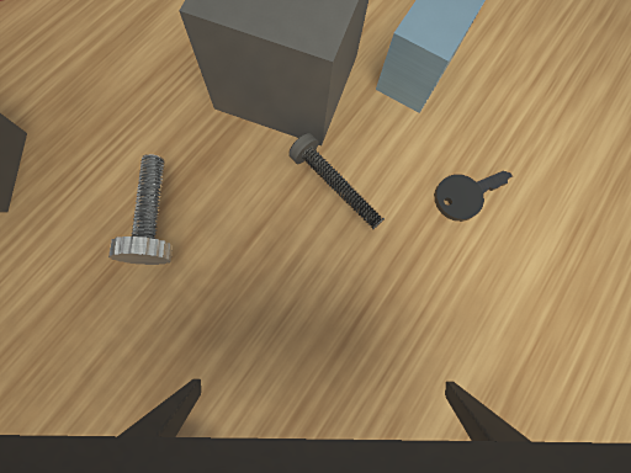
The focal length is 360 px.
**How far does the camera sit from the key @ (466, 195)?**
17.8cm from the camera.

**Who's closer to the camera, pixel (261, 152) or the bolt @ (144, 221)?**
The bolt @ (144, 221), by the look of it.

**From where the camera stands, is pixel (542, 254) or the block @ (276, 58) closer?**
The block @ (276, 58), it seems.

**Calculate the distance from pixel (298, 317) to the block @ (276, 58).**
Around 10.7cm.

**Please compute the straight-line distance between the key @ (466, 195) and the bolt @ (144, 221).**
Roughly 14.9cm in a straight line.

**Is pixel (396, 221) less than 10cm away from where the picture was taken?**
no

**Report the depth value at pixel (492, 402).**
The depth is 15.7cm.

